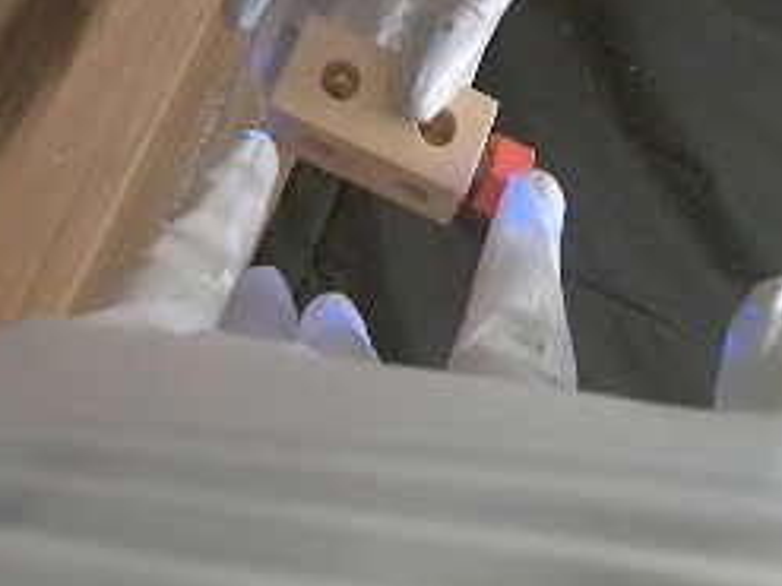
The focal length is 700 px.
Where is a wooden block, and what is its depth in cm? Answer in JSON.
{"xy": [340, 125], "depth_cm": 21.4}
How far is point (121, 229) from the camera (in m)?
0.389
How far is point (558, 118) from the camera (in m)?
0.816
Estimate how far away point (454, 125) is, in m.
0.218
